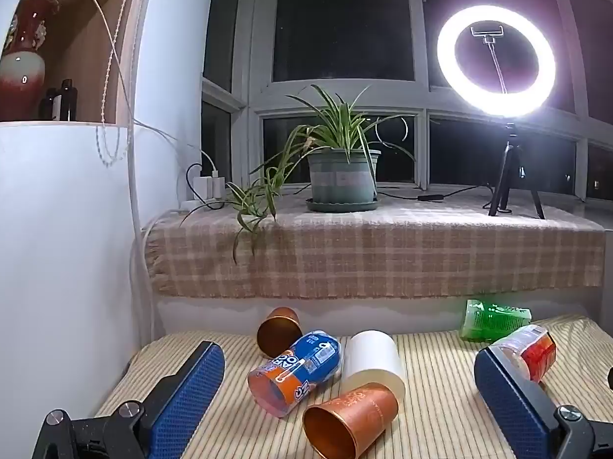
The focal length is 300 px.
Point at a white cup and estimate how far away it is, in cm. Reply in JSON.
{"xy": [375, 363], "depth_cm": 31.5}
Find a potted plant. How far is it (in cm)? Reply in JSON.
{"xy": [343, 181], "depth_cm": 53.7}
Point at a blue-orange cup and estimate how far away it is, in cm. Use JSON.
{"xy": [296, 375], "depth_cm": 31.9}
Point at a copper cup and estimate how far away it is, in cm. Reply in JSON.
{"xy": [350, 422], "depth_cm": 23.9}
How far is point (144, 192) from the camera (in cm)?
47.2
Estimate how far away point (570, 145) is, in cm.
111.6
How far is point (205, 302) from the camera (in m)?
0.503
